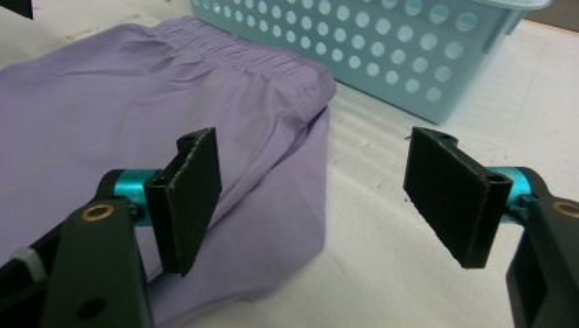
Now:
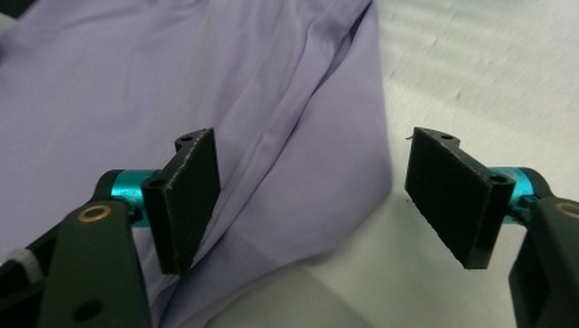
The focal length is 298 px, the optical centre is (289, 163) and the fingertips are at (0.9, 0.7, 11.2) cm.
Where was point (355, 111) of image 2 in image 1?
[303, 185]
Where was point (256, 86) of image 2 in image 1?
[231, 149]
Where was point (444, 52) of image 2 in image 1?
[373, 152]
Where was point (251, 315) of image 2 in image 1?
out of view
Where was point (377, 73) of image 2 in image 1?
[323, 159]
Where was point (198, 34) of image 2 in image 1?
[187, 105]
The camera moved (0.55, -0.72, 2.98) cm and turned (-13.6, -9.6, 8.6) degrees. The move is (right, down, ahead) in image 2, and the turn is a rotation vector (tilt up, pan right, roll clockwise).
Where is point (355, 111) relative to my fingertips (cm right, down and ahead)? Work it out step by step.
Same point in image 1: (303, 185)
Lens distortion: small
Without the rotation = (303, 185) rotated by (13.6, 9.6, -8.6) degrees = (352, 107)
Shift in y = 107 − 111 = -4 px, too small to triangulate
Estimated depth ≈ 11.0 cm
Right of the camera = (x − centre x) × depth ÷ focal length = (355 − 289) × 11.0 ÷ 298 = 2.4 cm
Down from the camera = (y − centre y) × depth ÷ focal length = (111 − 163) × 11.0 ÷ 298 = -1.9 cm
Offset = (right, down, depth) − fingertips = (2.4, -1.9, 11.0) − (0.9, 0.7, 11.2) = (1.5, -2.6, -0.2) cm
Between the fingers? no
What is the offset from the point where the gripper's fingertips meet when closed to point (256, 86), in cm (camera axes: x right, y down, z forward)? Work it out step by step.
Same point in image 1: (231, 149)
Lens distortion: small, but the parallax is too slight for a reliable depth
Estimated depth ≈ 12.3 cm
Right of the camera = (x − centre x) × depth ÷ focal length = (256 − 289) × 12.3 ÷ 298 = -1.4 cm
Down from the camera = (y − centre y) × depth ÷ focal length = (86 − 163) × 12.3 ÷ 298 = -3.2 cm
Offset = (right, down, depth) − fingertips = (-1.4, -3.2, 12.3) − (0.9, 0.7, 11.2) = (-2.3, -3.9, 1.1) cm
Between the fingers? no
